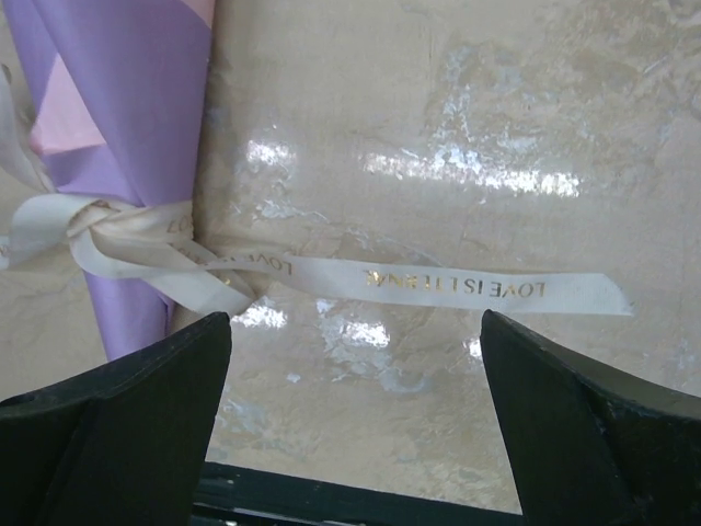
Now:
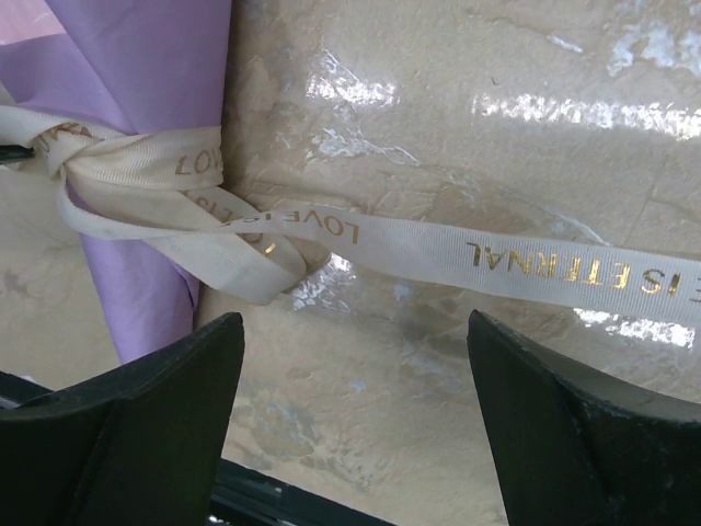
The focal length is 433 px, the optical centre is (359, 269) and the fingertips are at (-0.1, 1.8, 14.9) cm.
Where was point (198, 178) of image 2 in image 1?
[180, 234]
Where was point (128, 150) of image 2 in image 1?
[137, 217]
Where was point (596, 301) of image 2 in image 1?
[441, 301]
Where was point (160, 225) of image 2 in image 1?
[156, 266]
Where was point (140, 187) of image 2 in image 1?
[142, 241]
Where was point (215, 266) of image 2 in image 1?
[193, 294]
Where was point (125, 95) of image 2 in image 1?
[138, 182]
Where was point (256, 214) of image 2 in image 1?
[222, 258]
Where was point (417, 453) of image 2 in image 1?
[340, 421]
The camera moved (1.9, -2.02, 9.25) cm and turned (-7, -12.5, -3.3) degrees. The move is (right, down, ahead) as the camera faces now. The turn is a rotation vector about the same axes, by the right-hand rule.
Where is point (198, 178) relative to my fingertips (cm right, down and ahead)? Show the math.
In image 1: (180, 234)
Lens distortion: small
Without the rotation = (180, 234) rotated by (7, 12.5, 3.3) degrees = (284, 176)
Parallax in x = 284 - 198 = 86 px
Pixels from centre = 284 - 359 = -75 px
Depth = (focal length × move right - pixels from centre × move ahead) / parallax = (433 × 1.9 - (-75) × 9.25) / 86 = (822.7 - (-693.75)) / 86 = 1516.45 / 86 = 17.6 cm
Right of the camera = (x - centre x) × depth / focal length = (198 - 359) × 17.6 / 433 = -6.5 cm
Down from the camera = (y - centre y) × depth / focal length = (178 - 269) × 17.6 / 433 = -3.7 cm
Offset = (right, down, depth) - fingertips = (-6.5, -3.7, 17.6) - (-0.1, 1.8, 14.9) = (-6.4, -5.5, 2.7) cm
Between the fingers? no
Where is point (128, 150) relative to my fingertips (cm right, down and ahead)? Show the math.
In image 1: (137, 217)
Lens distortion: small
Without the rotation = (137, 217) rotated by (7, 12.5, 3.3) degrees = (247, 159)
Parallax in x = 247 - 128 = 119 px
Pixels from centre = 247 - 359 = -112 px
Depth = (focal length × move right - pixels from centre × move ahead) / parallax = (433 × 1.9 - (-112) × 9.25) / 119 = (822.7 - (-1036)) / 119 = 1858.7 / 119 = 15.6 cm
Right of the camera = (x - centre x) × depth / focal length = (128 - 359) × 15.6 / 433 = -8.3 cm
Down from the camera = (y - centre y) × depth / focal length = (150 - 269) × 15.6 / 433 = -4.3 cm
Offset = (right, down, depth) - fingertips = (-8.3, -4.3, 15.6) - (-0.1, 1.8, 14.9) = (-8.2, -6.1, 0.7) cm
Between the fingers? no
